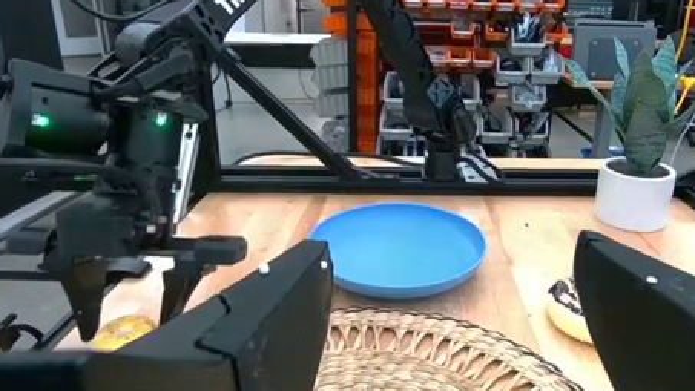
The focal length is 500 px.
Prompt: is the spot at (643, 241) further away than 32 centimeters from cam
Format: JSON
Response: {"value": true}

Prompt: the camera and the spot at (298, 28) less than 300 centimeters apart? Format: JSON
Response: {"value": false}

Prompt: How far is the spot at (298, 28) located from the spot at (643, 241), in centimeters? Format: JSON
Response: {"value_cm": 397.6}

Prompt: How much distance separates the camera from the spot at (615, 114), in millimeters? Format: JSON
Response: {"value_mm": 582}

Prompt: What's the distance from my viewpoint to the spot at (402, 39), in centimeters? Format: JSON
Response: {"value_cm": 59.8}

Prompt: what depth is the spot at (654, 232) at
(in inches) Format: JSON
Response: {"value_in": 23.4}

